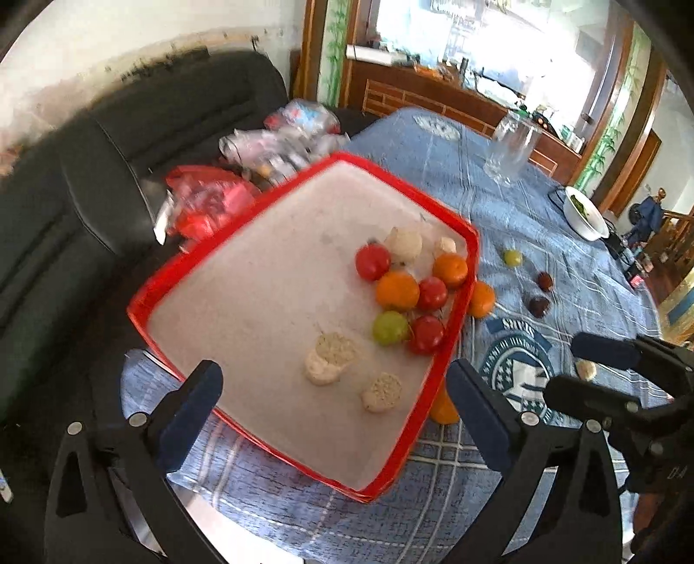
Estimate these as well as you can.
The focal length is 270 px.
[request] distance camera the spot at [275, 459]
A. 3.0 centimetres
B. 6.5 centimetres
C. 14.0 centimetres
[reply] C. 14.0 centimetres
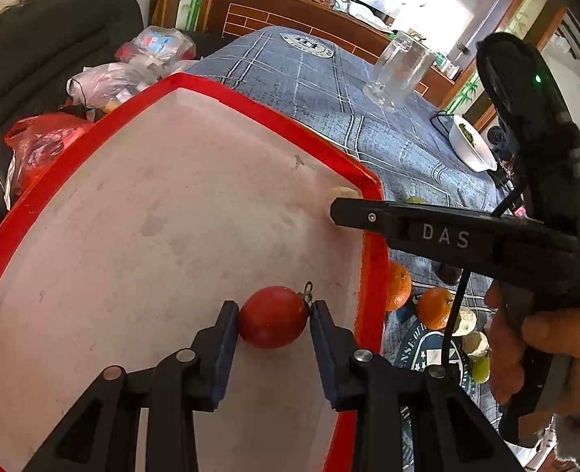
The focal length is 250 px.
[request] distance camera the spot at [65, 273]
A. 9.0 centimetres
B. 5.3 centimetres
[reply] A. 9.0 centimetres
